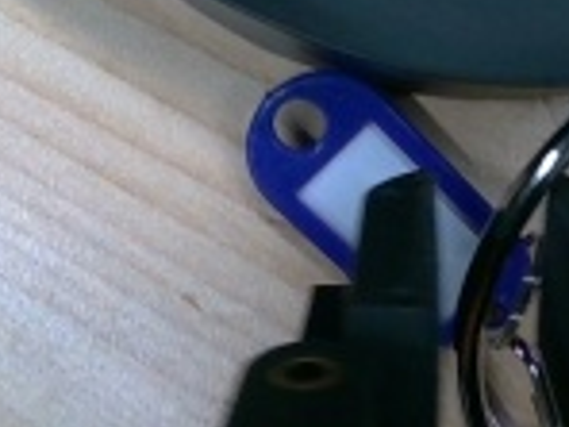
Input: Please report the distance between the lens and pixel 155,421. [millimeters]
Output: Close to 127 mm.
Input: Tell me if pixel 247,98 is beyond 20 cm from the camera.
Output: No.
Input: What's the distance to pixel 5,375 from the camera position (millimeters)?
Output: Close to 128 mm.
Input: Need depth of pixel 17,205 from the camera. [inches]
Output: Its depth is about 5.0 in.
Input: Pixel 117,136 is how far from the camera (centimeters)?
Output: It's roughly 12.4 cm from the lens.
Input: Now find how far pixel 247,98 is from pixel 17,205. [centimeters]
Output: 3.6 cm
